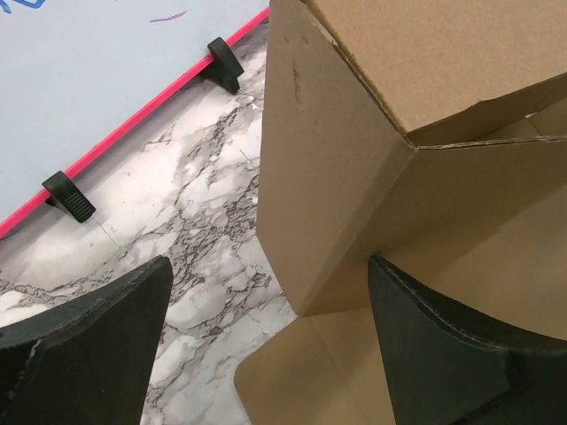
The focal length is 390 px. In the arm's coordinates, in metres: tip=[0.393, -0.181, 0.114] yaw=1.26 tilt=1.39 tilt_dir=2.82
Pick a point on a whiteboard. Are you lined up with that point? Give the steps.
Whiteboard: at (34, 71)
Where the gripper would land if lowered straight down: (259, 326)
Gap right in the image: about -0.135 m
Gap up in the image: about 0.123 m
Image right, in the arm's axes = (cos(yaw), sin(yaw)) = (cos(1.26), sin(1.26)) = (0.306, 0.952)
Image up, in the arm's axes = (-sin(yaw), cos(yaw)) = (-0.952, 0.306)
Move = gap right * image right + gap up * image up = -0.135 * (0.306, 0.952) + 0.123 * (-0.952, 0.306) = (-0.158, -0.091) m
Target = tip + move = (0.393, -0.181) + (-0.158, -0.091) = (0.235, -0.272) m
Length of the move = sqrt((-0.158)^2 + (-0.091)^2) = 0.182 m
Lined up (within 0.02 m)? 0.182 >= 0.02, so no
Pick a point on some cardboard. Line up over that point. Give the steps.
Cardboard: at (441, 124)
Where the gripper would land if lowered straight down: (259, 326)
Gap right in the image: about 0.034 m
Gap up in the image: about 0.002 m
Image right, in the arm's axes = (cos(yaw), sin(yaw)) = (cos(1.26), sin(1.26)) = (0.306, 0.952)
Image up, in the arm's axes = (-sin(yaw), cos(yaw)) = (-0.952, 0.306)
Move = gap right * image right + gap up * image up = 0.034 * (0.306, 0.952) + 0.002 * (-0.952, 0.306) = (0.009, 0.033) m
Target = tip + move = (0.393, -0.181) + (0.009, 0.033) = (0.402, -0.148) m
Length of the move = sqrt(0.009^2 + 0.033^2) = 0.034 m
Lined up to begin with (within 0.02 m)? 0.034 >= 0.02, so no
